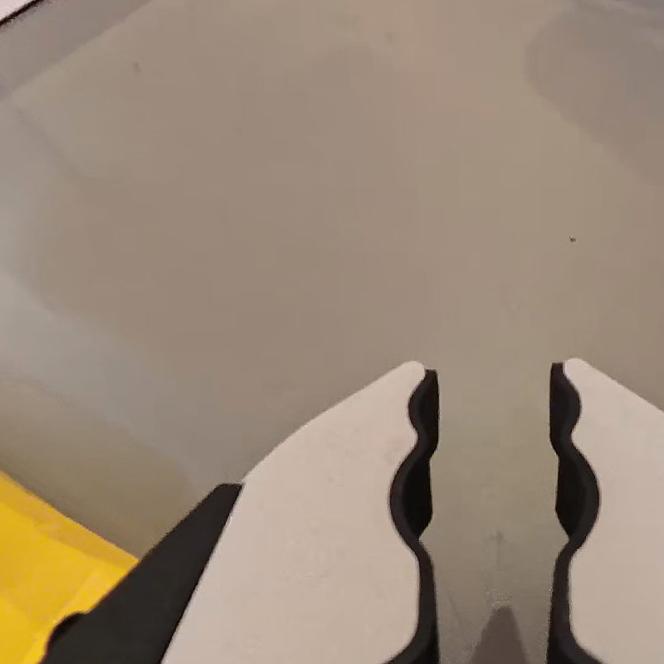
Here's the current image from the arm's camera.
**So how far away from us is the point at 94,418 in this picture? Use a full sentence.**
Relative to the camera, the point at 94,418 sits at a depth of 27.2 cm.

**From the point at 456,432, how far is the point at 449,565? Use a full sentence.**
The straight-line distance between the point at 456,432 and the point at 449,565 is 4.5 cm.

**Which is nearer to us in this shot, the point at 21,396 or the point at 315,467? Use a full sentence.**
Of the point at 315,467 and the point at 21,396, the one nearer the lens is the point at 315,467.

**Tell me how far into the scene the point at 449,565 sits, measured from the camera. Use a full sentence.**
The depth of the point at 449,565 is 19.1 cm.

